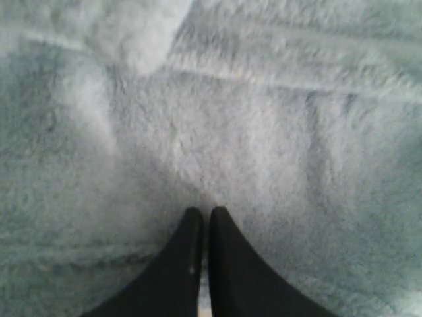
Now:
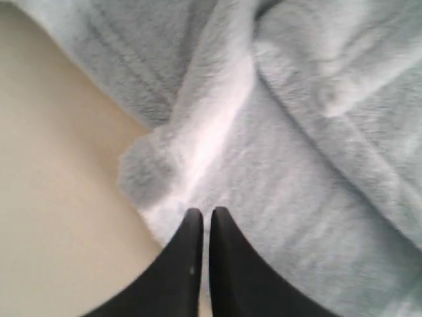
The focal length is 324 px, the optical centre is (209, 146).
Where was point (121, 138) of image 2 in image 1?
out of view
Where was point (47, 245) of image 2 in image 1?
out of view
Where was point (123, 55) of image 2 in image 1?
out of view
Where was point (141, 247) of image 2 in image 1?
out of view
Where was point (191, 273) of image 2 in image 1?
on the gripper
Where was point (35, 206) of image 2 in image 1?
out of view
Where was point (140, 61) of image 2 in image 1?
out of view
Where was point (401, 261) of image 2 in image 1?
out of view
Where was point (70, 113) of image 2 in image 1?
out of view
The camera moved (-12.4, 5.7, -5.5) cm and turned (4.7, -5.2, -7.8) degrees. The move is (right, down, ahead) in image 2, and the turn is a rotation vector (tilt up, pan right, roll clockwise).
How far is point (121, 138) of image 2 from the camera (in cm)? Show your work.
In image 1: out of view, so can't triangulate
Estimated depth ≈ 17.6 cm
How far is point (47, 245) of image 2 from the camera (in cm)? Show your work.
In image 1: out of view, so can't triangulate
Estimated depth ≈ 18.2 cm
